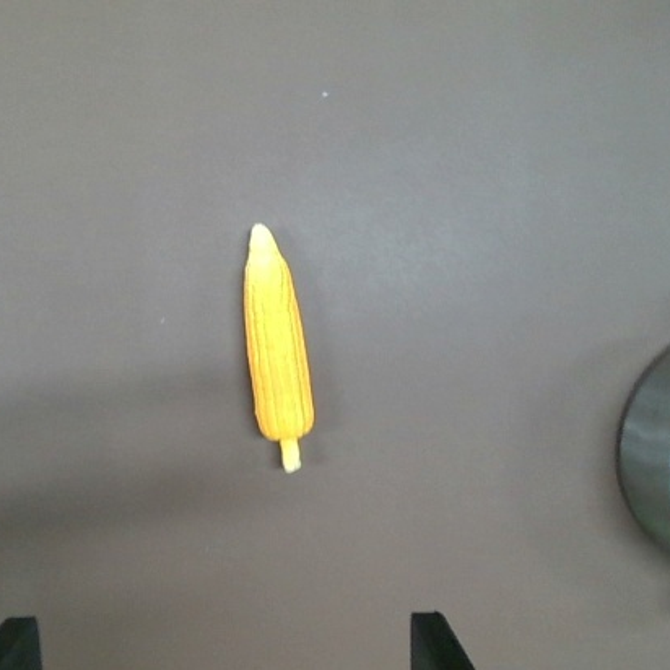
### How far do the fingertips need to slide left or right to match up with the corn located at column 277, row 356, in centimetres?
right 2.1

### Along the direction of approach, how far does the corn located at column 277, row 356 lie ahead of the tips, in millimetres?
370

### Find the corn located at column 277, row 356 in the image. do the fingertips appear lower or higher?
lower

